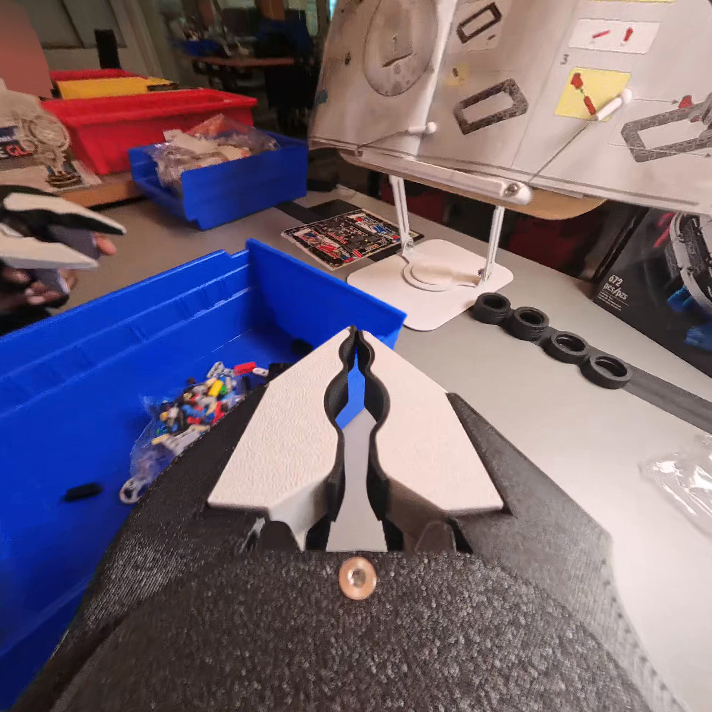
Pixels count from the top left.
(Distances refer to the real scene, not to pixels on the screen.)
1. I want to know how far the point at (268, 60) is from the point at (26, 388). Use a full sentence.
The 3D distance between the point at (268, 60) and the point at (26, 388) comes to 347.4 centimetres.
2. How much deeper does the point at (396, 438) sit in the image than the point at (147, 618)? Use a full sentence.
The point at (396, 438) is more remote from the camera than the point at (147, 618) by 3.4 centimetres.
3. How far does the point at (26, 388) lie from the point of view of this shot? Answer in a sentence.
The distance between the camera and the point at (26, 388) comes out to 25.2 centimetres.
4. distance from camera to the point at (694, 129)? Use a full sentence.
In camera coordinates, the point at (694, 129) has a depth of 22.1 centimetres.
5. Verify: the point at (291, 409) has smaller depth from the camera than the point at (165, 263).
yes
